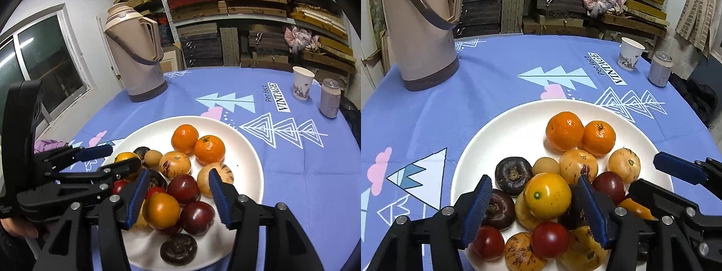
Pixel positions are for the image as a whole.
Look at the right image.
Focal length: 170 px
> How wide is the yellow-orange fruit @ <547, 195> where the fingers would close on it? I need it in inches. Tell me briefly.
The yellow-orange fruit @ <547, 195> has a width of 1.4 in.
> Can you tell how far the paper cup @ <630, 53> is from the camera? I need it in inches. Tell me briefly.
Measured from the camera, the paper cup @ <630, 53> is 14.8 in away.
